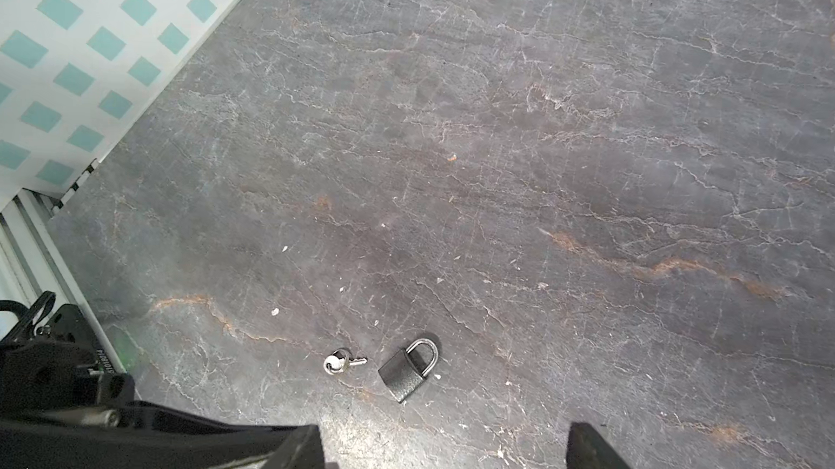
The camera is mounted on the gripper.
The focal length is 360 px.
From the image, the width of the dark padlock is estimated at 0.033 meters.
